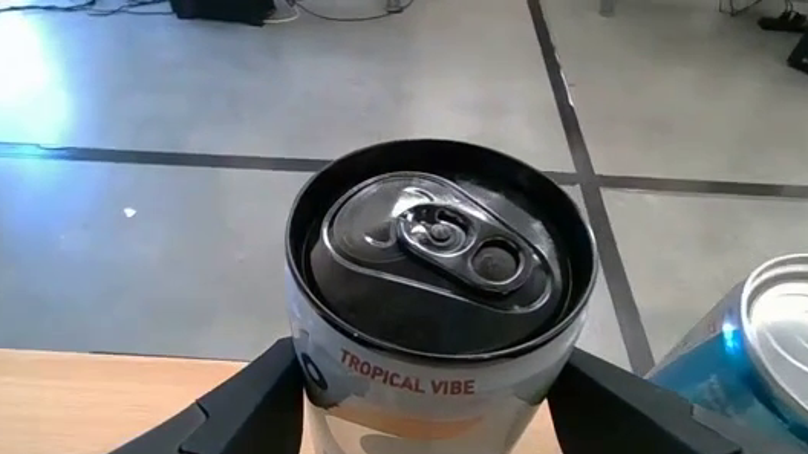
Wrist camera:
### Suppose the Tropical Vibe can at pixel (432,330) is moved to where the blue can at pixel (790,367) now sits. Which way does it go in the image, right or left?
right

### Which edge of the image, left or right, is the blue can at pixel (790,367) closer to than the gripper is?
right

